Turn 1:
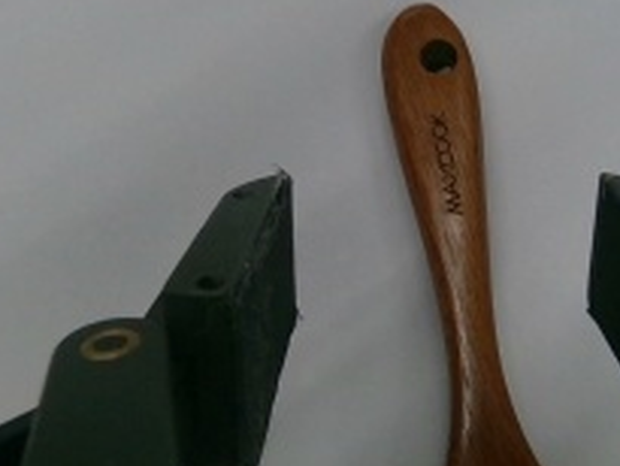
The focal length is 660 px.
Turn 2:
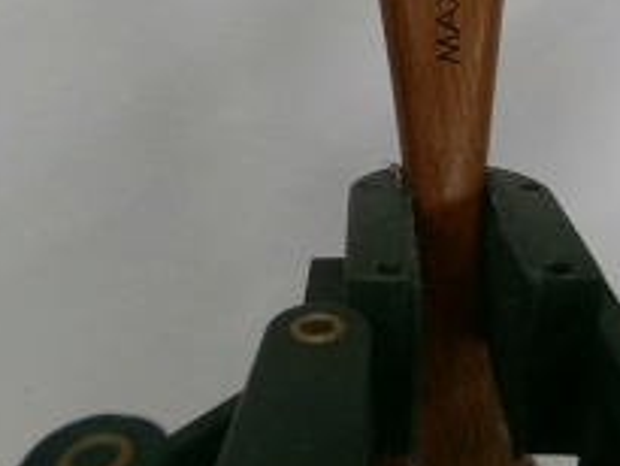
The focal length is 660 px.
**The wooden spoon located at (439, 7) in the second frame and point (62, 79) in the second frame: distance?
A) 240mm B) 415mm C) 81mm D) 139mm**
D

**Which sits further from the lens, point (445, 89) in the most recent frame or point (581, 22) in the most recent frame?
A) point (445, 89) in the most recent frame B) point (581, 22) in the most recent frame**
B

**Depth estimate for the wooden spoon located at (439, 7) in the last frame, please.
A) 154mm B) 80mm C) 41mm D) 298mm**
B

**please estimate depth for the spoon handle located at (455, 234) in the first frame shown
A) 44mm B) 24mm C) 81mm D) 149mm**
D

